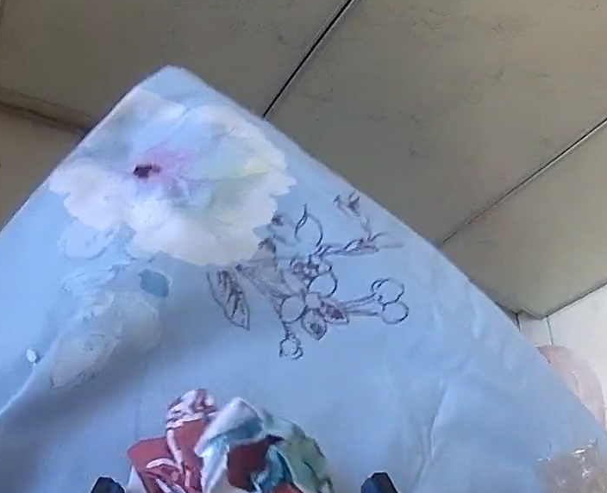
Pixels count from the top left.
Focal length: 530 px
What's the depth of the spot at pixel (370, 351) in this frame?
Somewhere near 0.200 metres.
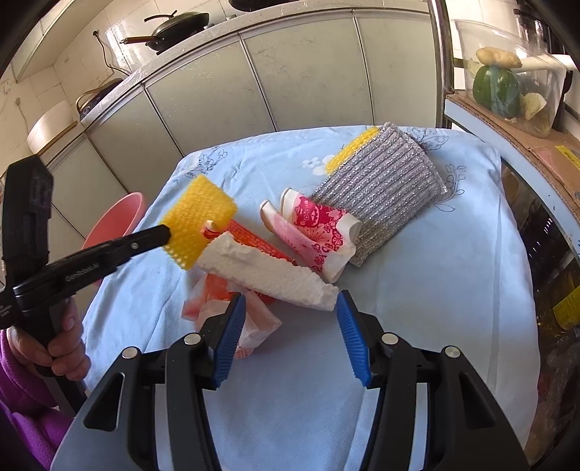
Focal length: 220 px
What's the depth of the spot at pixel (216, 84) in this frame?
Somewhere near 0.614 metres.
